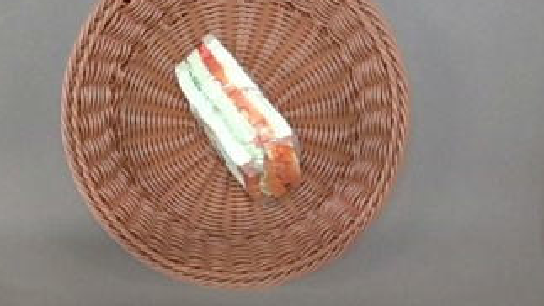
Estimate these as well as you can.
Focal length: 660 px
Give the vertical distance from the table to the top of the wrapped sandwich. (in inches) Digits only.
5.3
